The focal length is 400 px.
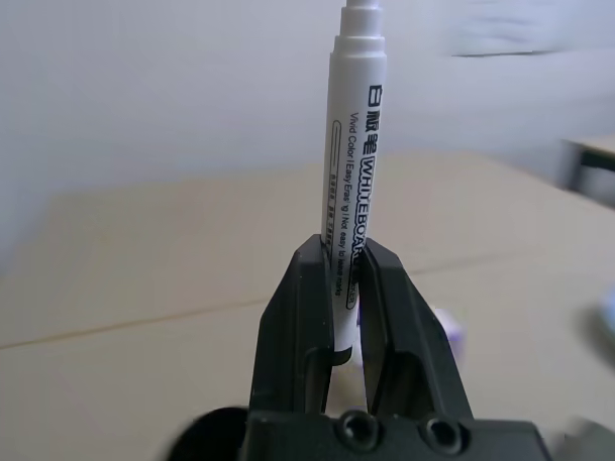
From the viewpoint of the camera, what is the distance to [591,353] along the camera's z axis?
0.460 metres

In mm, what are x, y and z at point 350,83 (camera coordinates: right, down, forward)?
(11, -36, 97)

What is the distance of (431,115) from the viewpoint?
1196mm

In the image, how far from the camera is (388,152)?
1196mm

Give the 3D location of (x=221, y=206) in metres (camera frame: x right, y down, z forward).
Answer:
(-0.191, -0.054, 0.884)

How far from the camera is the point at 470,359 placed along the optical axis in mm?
460

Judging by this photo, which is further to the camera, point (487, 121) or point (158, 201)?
point (487, 121)

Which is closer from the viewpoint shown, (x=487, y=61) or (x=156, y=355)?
(x=156, y=355)

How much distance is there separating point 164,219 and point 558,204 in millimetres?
819

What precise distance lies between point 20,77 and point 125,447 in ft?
2.772

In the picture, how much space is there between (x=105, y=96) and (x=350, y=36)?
0.985 meters

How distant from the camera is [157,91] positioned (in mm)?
942

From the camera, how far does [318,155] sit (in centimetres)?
112.5

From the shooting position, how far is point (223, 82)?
979 mm

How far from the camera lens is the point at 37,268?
0.677 m

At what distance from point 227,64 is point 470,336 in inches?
32.24

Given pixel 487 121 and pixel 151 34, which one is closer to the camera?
pixel 151 34

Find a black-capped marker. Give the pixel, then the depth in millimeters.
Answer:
(355, 137), 102 millimeters
